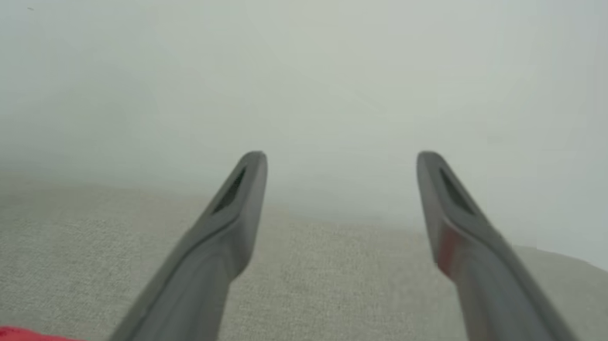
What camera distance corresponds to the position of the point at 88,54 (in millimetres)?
531

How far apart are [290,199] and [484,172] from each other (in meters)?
0.280

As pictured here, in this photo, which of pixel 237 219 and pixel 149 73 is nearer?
pixel 237 219

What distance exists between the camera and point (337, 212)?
57.4 centimetres

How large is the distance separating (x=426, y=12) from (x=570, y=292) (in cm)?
33.3

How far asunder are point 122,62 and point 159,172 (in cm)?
16.7

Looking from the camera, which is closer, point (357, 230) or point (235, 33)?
point (357, 230)

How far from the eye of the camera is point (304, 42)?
472 mm

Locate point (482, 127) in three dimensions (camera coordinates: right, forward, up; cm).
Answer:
(23.6, 48.0, 5.6)

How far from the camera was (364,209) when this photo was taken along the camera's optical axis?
0.565m

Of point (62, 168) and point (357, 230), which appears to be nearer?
point (357, 230)

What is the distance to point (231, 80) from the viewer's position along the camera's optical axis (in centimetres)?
51.0

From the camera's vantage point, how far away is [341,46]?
0.465 meters

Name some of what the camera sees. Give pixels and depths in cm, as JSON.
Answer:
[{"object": "pale wall", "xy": [339, 22], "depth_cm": 45.3}]

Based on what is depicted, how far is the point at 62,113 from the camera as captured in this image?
1.904 feet

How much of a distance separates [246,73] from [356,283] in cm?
31.2

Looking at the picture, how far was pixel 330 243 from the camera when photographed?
14.52 inches

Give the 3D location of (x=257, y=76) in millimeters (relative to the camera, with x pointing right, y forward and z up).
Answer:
(-61, 502, 125)
